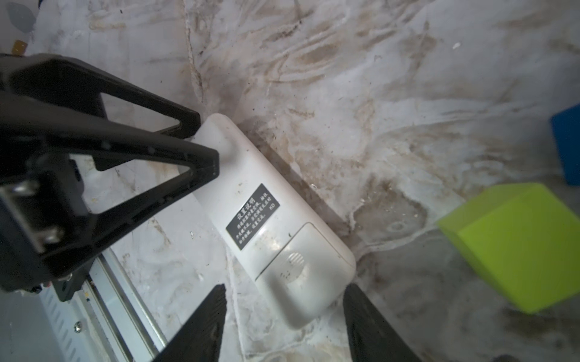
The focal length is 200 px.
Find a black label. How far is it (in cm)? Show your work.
Pixel: (260, 206)
Opposite edges: (233, 238), (271, 193)
Span in the image = √((271 − 233)² + (238 − 193)²) = 59 px
Actual span ≈ 3.6 cm
Distance from the camera = focal length × actual span ÷ span in the image = 200 × 3.6 ÷ 59 = 12.2 cm
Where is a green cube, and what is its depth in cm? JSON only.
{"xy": [514, 230], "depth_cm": 6.9}
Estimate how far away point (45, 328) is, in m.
0.234
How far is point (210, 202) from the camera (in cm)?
13.4
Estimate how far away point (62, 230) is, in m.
0.083
